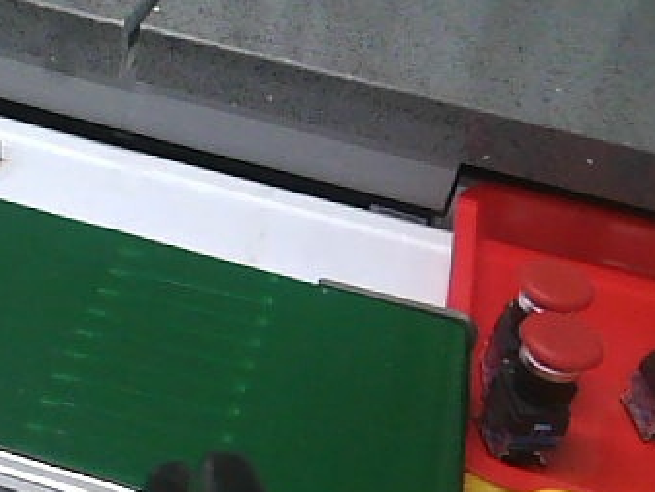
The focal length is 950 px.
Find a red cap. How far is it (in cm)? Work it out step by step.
Position in the image: (558, 286)
Edges: (521, 285), (591, 285)
Span in pixels = 591 - 521 = 70 px
Real span: about 3.5 cm
Depth = focal length * real span / span in pixels = 950 * 3.5 / 70 = 47.5 cm
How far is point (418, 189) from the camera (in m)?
0.632
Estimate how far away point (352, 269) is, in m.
0.592
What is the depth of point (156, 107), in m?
0.645
